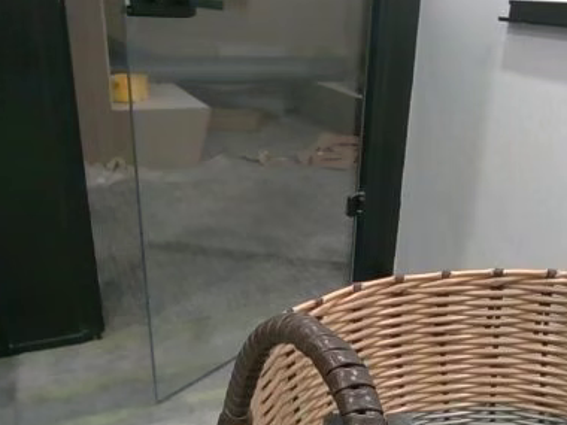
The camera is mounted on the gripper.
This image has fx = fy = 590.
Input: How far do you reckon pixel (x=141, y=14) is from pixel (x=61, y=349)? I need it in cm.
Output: 104.2
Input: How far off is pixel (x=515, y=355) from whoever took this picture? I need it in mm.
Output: 399
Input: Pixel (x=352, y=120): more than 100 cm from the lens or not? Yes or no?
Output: yes
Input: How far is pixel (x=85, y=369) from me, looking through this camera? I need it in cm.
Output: 169.2
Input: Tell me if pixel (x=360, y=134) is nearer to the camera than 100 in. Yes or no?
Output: yes
